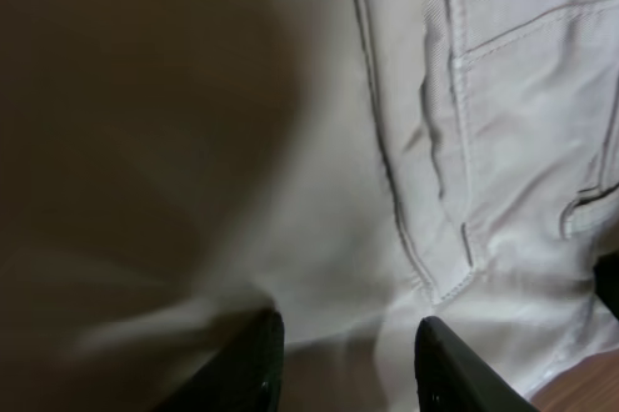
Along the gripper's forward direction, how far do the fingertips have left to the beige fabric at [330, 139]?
19 mm.
